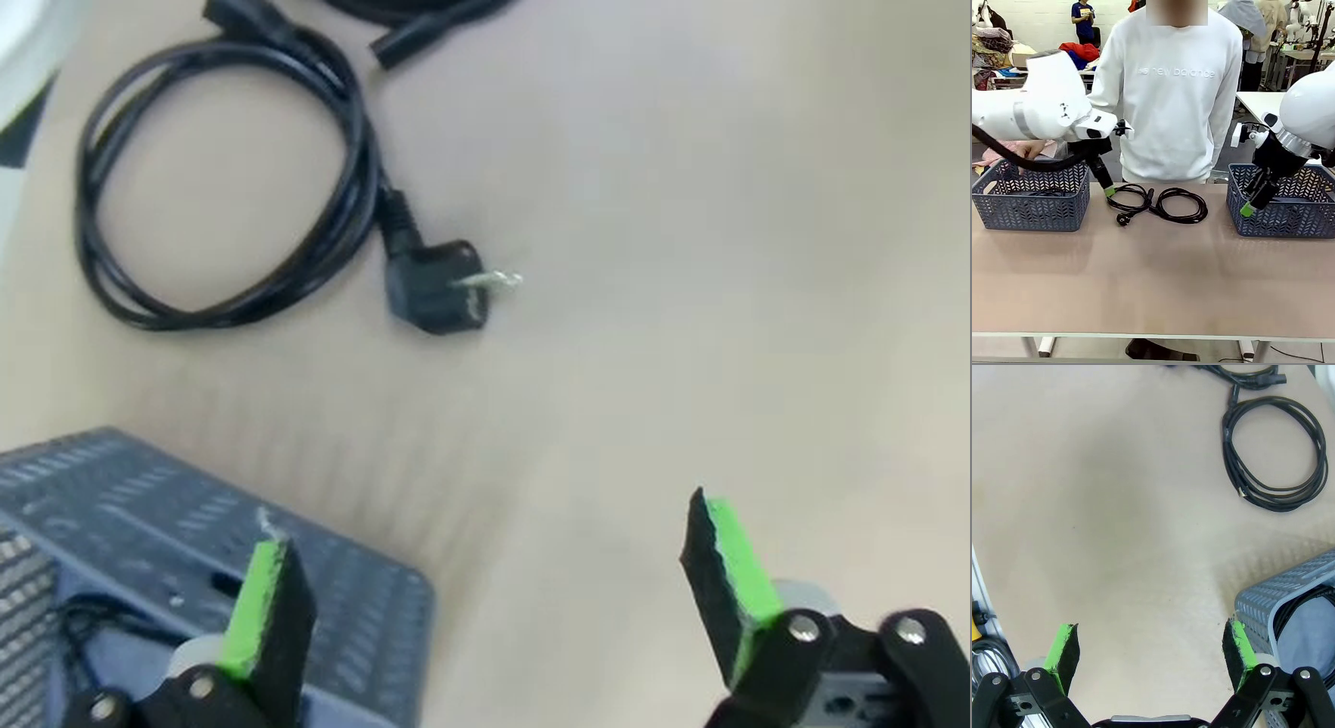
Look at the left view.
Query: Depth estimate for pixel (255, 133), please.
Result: Approx. 29.9 cm.
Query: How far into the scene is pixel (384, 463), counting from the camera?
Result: Approx. 31.6 cm.
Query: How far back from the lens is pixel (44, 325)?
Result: Approx. 31.9 cm.
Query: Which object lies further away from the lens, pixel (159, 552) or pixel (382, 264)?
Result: Pixel (382, 264).
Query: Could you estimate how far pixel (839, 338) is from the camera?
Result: Approx. 29.4 cm.
